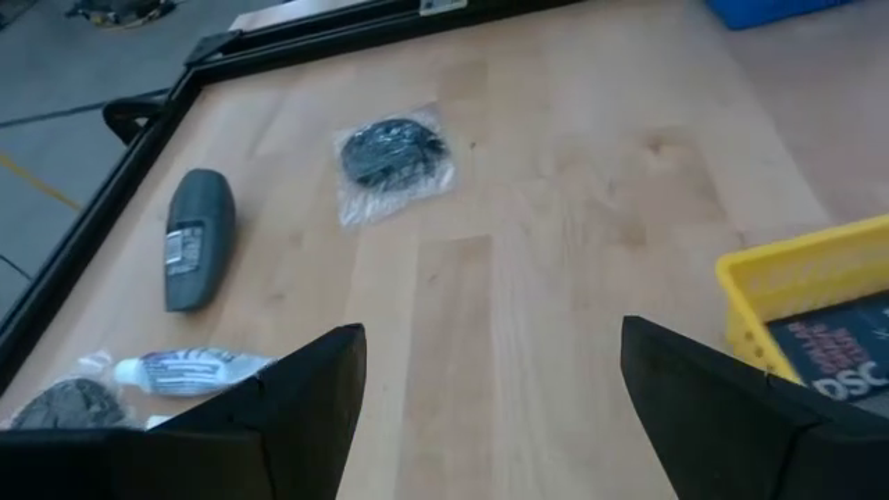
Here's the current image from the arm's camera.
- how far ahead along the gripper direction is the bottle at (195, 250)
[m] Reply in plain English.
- The axial distance from the jaws to the bottle at (195, 250) is 0.203 metres.
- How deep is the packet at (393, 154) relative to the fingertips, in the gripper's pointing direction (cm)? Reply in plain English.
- Looking down the gripper's axis, the fingertips are behind the packet at (393, 154) by 26.4 centimetres.
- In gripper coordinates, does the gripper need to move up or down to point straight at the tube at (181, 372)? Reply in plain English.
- In the gripper's frame, the vertical direction toward the tube at (181, 372) is down.
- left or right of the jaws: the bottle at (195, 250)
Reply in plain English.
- With the gripper as reference, the bottle at (195, 250) sits to the left.
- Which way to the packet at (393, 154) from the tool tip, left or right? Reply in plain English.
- To bring the tool in line with the packet at (393, 154), nudge it left.
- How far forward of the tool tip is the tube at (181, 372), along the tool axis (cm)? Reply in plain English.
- The fingertips would come level with the tube at (181, 372) after a forward move of 13.1 centimetres.
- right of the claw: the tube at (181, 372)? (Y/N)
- N
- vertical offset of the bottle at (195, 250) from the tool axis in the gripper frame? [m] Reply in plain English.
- For the arm to point straight at the bottle at (195, 250), its up/down shift in the gripper's frame is 0.051 metres down.
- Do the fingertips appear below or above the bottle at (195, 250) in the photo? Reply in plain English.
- The fingertips appear below the bottle at (195, 250) in the photo.
